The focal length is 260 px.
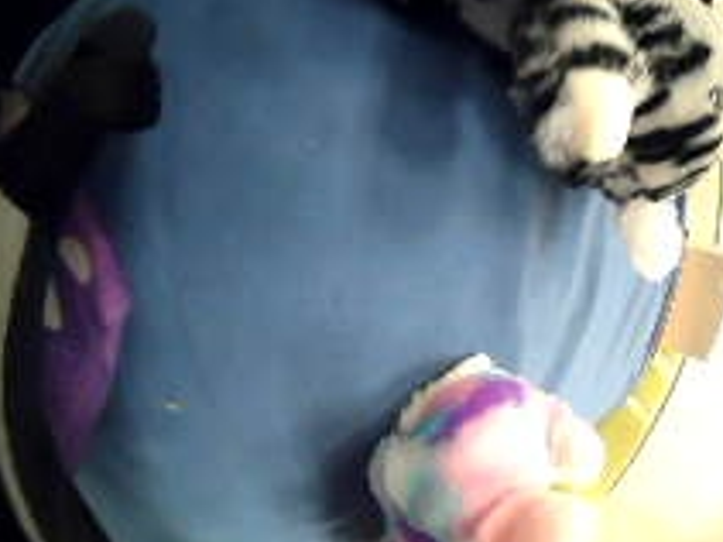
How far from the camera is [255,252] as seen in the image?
0.06 metres

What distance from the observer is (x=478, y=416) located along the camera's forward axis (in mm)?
66

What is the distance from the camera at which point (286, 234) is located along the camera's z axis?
5.5cm

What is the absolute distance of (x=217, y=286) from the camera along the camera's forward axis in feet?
0.18
